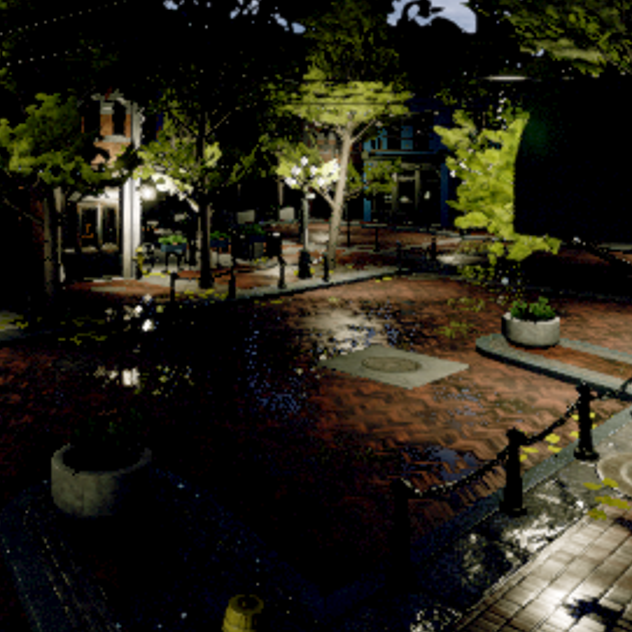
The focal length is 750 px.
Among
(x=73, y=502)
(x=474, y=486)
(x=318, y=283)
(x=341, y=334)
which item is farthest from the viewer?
(x=318, y=283)

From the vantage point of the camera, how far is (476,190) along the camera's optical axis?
28.1 feet

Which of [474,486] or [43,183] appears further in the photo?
[43,183]

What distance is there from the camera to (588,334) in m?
17.5

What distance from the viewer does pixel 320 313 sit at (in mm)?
18856

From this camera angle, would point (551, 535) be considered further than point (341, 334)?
No

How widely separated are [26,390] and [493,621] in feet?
26.7

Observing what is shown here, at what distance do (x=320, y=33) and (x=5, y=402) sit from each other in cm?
1513

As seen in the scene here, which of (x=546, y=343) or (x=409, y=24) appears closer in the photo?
(x=546, y=343)

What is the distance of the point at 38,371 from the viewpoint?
516 inches

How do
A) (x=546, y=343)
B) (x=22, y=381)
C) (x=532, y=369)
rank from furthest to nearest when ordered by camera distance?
(x=546, y=343)
(x=532, y=369)
(x=22, y=381)

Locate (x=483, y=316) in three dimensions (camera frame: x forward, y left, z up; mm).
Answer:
(19162, -3911, 188)

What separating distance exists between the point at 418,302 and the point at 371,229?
21075 millimetres

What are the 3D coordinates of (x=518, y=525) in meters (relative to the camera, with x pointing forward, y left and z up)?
(8.31, -1.91, -1.94)

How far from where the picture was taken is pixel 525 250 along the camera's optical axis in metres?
9.55

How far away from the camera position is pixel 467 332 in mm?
17368

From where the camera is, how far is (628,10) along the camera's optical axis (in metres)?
7.62

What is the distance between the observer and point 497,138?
10030 millimetres

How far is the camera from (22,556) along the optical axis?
7.04 metres

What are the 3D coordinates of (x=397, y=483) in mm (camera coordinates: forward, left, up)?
(6917, -629, -1335)

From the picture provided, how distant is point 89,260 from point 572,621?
1761 cm

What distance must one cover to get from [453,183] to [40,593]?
38.1m

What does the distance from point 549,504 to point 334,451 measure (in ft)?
8.69
